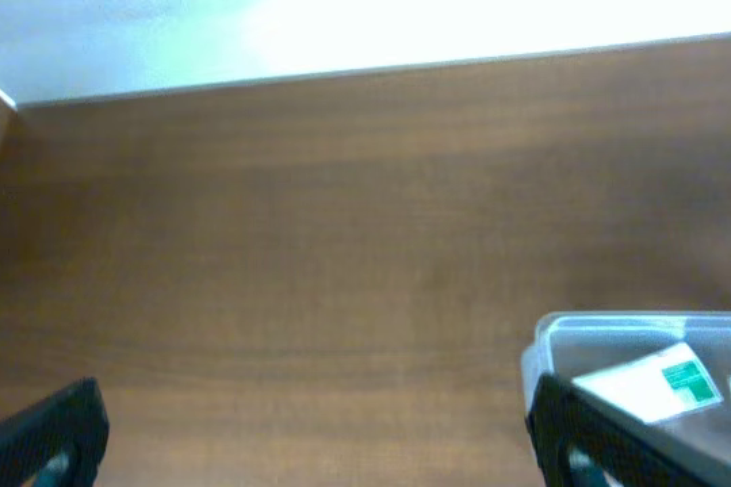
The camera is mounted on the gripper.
> how far do I still have to push forward to be even with the container at (586, 342)
Roughly 273 mm
> What's the horizontal offset of the container at (586, 342) from the tool tip in this view?
259 mm right
